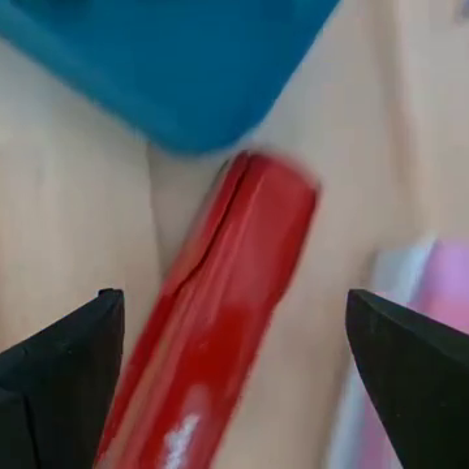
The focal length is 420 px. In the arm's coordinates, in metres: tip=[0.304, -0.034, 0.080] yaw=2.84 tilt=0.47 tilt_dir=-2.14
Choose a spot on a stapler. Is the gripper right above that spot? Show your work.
Stapler: at (213, 306)
Where the gripper would land: (216, 305)
Error right in the image ≈ -0.001 m
Error up in the image ≈ 0.000 m
Image right, in the arm's axes = (cos(yaw), sin(yaw)) = (cos(2.84), sin(2.84)) = (-0.955, 0.297)
Image up, in the arm's axes = (-sin(yaw), cos(yaw)) = (-0.297, -0.955)
Move = error right × image right + error up × image up = -0.001 × (-0.955, 0.297) + 0.000 × (-0.297, -0.955) = (0.001, 0.000) m
Goal = tip + move = (0.304, -0.034) + (0.001, 0.000) = (0.305, -0.034) m
Distance to move = √(0.001² + 0.000²) = 0.001 m
Lined up (within 0.02 m)? 0.001 < 0.02, so yes
